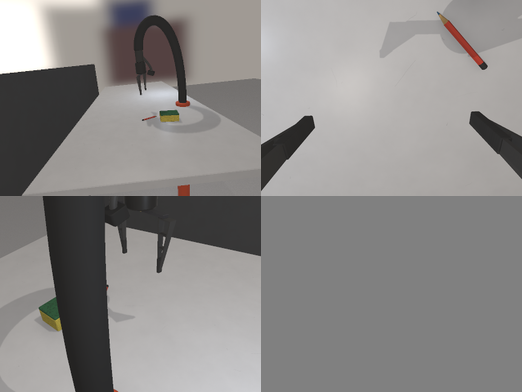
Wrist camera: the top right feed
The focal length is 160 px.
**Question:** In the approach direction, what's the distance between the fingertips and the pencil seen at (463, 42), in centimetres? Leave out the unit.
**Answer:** 11.8

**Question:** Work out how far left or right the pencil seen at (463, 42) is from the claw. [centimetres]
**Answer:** 9.1 right

